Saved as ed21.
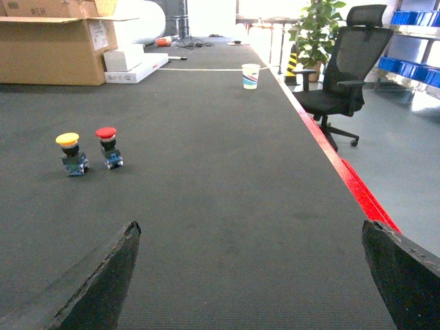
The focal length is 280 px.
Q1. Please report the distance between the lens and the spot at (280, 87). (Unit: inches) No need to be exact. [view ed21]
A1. Roughly 45 inches from the viewpoint.

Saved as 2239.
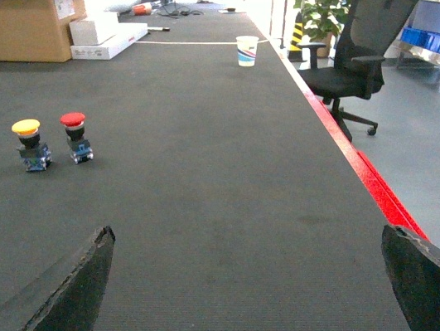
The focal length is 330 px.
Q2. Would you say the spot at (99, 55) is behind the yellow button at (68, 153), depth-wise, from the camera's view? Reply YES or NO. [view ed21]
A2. YES

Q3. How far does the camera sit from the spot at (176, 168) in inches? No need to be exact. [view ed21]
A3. Close to 23 inches.

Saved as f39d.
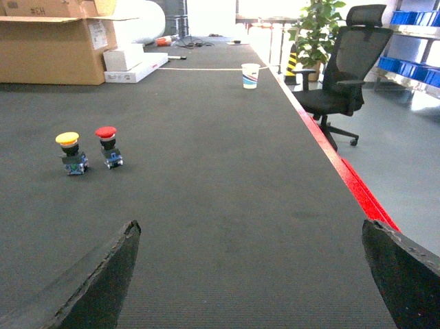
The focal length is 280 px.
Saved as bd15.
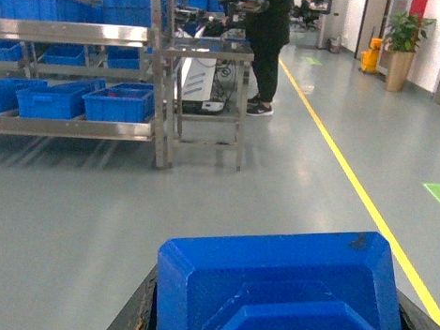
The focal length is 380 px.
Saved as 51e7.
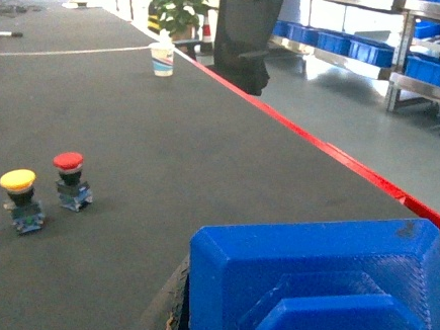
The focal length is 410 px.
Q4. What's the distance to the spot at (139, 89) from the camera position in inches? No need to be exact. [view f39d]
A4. 43 inches from the camera.

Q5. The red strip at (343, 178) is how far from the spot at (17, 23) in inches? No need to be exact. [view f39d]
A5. Approximately 49 inches.

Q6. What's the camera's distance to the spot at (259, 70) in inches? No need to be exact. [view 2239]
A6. The spot at (259, 70) sits about 42 inches away.

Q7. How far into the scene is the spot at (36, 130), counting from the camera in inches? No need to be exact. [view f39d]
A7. About 29 inches.

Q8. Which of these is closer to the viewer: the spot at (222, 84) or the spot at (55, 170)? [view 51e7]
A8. The spot at (55, 170), by the look of it.

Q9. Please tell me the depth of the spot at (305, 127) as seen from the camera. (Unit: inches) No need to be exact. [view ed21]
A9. Looks like 31 inches.

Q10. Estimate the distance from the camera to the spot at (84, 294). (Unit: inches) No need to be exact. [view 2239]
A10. Estimated at 3 inches.

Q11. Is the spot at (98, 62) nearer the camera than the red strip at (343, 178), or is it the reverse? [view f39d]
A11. Pretty sure it's the red strip at (343, 178).

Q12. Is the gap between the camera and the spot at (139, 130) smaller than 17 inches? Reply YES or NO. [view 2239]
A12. NO

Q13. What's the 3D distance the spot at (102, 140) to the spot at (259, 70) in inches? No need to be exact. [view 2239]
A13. Best guess: 24 inches.

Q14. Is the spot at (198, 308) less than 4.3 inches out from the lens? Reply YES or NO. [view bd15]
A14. YES

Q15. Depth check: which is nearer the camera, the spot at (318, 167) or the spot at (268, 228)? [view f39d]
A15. The spot at (268, 228) is nearer the lens.

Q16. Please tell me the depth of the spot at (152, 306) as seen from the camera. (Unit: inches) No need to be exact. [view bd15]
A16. Looks like 3 inches.

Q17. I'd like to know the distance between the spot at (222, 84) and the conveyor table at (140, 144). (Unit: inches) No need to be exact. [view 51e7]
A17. They're about 17 inches apart.

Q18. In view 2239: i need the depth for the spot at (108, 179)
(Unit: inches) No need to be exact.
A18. That's 21 inches.

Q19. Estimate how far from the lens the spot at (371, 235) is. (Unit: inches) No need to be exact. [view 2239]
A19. Its depth is about 17 inches.

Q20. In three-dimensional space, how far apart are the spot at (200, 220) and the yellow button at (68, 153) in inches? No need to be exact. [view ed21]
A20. Close to 11 inches.

